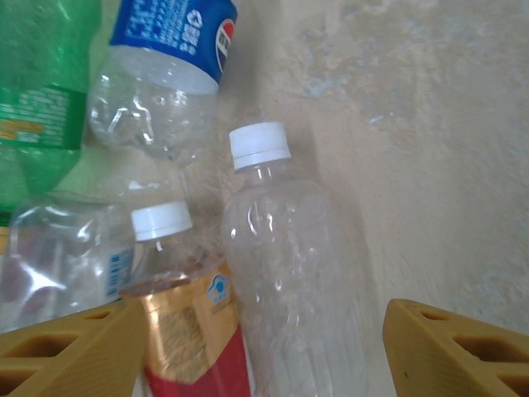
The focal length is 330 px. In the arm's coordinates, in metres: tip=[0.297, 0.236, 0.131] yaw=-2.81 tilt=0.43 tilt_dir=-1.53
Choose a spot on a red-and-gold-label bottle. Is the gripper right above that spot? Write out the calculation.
Red-and-gold-label bottle: at (194, 339)
Where the gripper would land: (248, 257)
Offset right in the picture ≈ -0.026 m
Offset up in the picture ≈ -0.040 m
Picture right, in the arm's axes = (cos(yaw), sin(yaw)) = (cos(-2.81), sin(-2.81)) = (-0.946, -0.326)
Picture up, in the arm's axes = (-sin(yaw), cos(yaw)) = (0.326, -0.946)
Move = offset right * picture right + offset up * picture up = -0.026 * (-0.946, -0.326) + (-0.040) * (0.326, -0.946) = (0.012, 0.046) m
Target = tip + move = (0.297, 0.236) + (0.012, 0.046) = (0.309, 0.282) m
Distance to move = sqrt(0.012^2 + 0.046^2) = 0.048 m
Lined up (within 0.02 m)? 0.048 >= 0.02, so no
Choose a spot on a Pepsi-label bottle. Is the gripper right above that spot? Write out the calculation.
Pepsi-label bottle: at (161, 66)
Where the gripper would land: (248, 257)
Offset right in the picture ≈ -0.040 m
Offset up in the picture ≈ 0.090 m
Picture right, in the arm's axes = (cos(yaw), sin(yaw)) = (cos(-2.81), sin(-2.81)) = (-0.946, -0.326)
Picture up, in the arm's axes = (-sin(yaw), cos(yaw)) = (0.326, -0.946)
Move = offset right * picture right + offset up * picture up = -0.040 * (-0.946, -0.326) + 0.090 * (0.326, -0.946) = (0.067, -0.072) m
Target = tip + move = (0.297, 0.236) + (0.067, -0.072) = (0.364, 0.164) m
Distance to move = sqrt(0.067^2 + (-0.072)^2) = 0.098 m
Lined up (within 0.02 m)? 0.098 >= 0.02, so no
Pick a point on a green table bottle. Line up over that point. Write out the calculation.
Green table bottle: at (37, 99)
Where the gripper would land: (248, 257)
Offset right in the picture ≈ -0.099 m
Offset up in the picture ≈ 0.076 m
Picture right, in the arm's axes = (cos(yaw), sin(yaw)) = (cos(-2.81), sin(-2.81)) = (-0.946, -0.326)
Picture up, in the arm's axes = (-sin(yaw), cos(yaw)) = (0.326, -0.946)
Move = offset right * picture right + offset up * picture up = -0.099 * (-0.946, -0.326) + 0.076 * (0.326, -0.946) = (0.118, -0.040) m
Target = tip + move = (0.297, 0.236) + (0.118, -0.040) = (0.415, 0.196) m
Distance to move = sqrt(0.118^2 + (-0.040)^2) = 0.125 m
Lined up before the move (within 0.02 m)? 0.125 >= 0.02, so no
